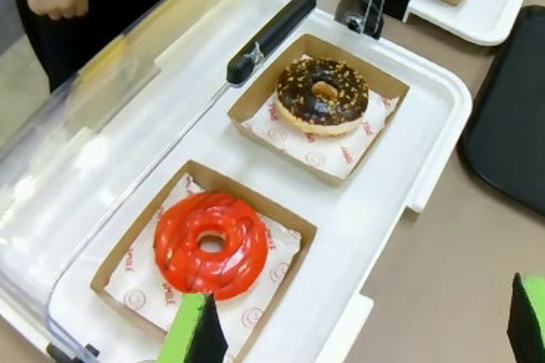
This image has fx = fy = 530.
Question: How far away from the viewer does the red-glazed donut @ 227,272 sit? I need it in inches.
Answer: The estimated depth of the red-glazed donut @ 227,272 from the camera is 15.5 inches.

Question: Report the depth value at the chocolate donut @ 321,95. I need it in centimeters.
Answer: Relative to the camera, the chocolate donut @ 321,95 sits at a depth of 52.4 centimeters.

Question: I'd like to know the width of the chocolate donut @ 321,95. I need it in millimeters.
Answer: The physical width of the chocolate donut @ 321,95 comes out to 89 millimeters.

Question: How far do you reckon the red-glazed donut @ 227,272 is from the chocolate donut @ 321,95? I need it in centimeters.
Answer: The distance separating the red-glazed donut @ 227,272 and the chocolate donut @ 321,95 is roughly 20.7 centimeters.

